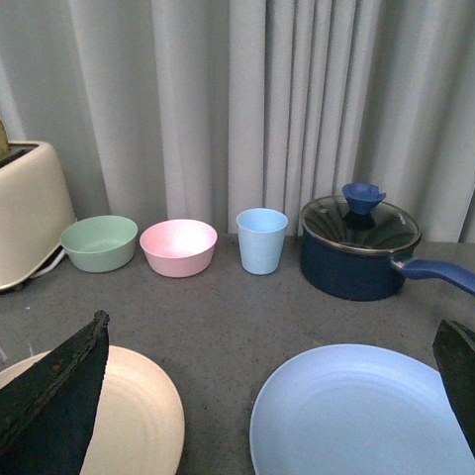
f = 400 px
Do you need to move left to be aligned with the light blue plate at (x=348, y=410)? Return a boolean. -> False
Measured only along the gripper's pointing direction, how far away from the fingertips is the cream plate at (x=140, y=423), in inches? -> Around 6.1in forward.
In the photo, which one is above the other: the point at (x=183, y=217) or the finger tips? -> The point at (x=183, y=217) appears above the finger tips in the photo.
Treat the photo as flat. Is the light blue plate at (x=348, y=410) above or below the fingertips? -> In the photo, the light blue plate at (x=348, y=410) is below the fingertips.
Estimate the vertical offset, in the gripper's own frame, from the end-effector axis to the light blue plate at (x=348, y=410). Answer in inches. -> Shift 10.5in down.
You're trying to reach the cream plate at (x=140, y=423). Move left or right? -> Left, that's it.
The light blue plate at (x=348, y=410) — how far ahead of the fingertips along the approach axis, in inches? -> Around 6.9in to go.
